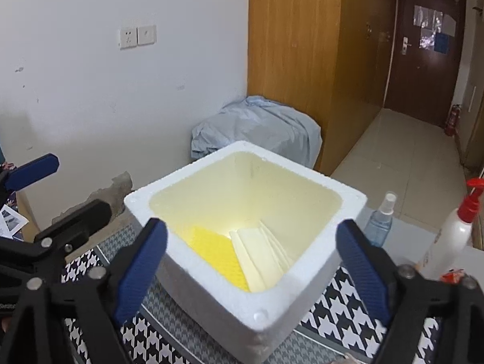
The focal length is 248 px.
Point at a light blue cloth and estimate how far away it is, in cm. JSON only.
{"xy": [259, 130], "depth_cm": 127.2}
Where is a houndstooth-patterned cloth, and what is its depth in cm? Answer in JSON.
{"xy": [351, 300], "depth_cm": 27.9}
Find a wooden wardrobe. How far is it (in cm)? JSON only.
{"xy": [291, 21], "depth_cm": 122.7}
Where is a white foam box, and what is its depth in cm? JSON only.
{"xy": [250, 283], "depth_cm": 27.2}
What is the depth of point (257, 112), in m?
1.45
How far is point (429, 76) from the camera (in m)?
2.67
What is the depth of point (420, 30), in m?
2.49
